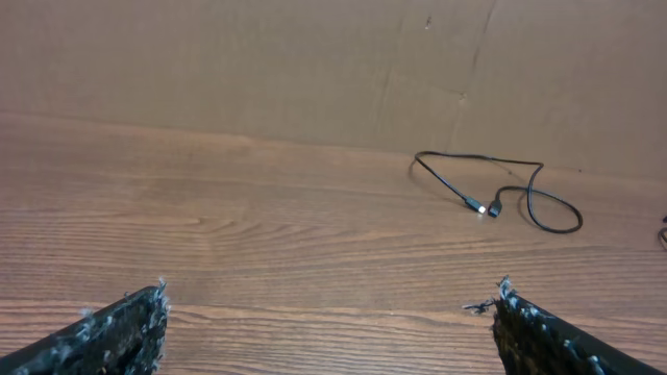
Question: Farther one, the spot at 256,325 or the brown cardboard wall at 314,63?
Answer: The brown cardboard wall at 314,63.

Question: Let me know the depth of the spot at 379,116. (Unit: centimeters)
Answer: 61.3cm.

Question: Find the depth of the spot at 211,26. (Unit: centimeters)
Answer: 52.0cm.

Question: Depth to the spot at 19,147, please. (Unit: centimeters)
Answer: 46.4cm.

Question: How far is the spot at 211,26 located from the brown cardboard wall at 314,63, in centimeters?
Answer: 16.8cm.

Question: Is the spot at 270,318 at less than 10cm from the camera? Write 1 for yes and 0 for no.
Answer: 0

